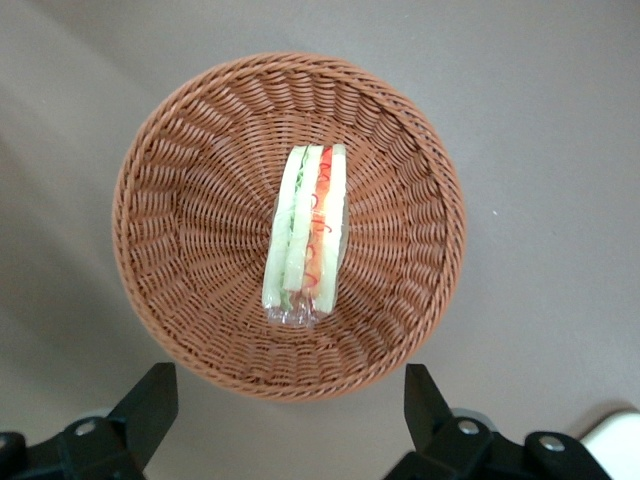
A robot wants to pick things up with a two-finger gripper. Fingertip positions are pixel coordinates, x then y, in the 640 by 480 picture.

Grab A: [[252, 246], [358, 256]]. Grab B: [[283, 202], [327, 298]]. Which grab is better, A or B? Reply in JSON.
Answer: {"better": "A", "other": "finger_hits_object"}

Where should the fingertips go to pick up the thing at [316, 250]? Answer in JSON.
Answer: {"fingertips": [[258, 241], [354, 249]]}

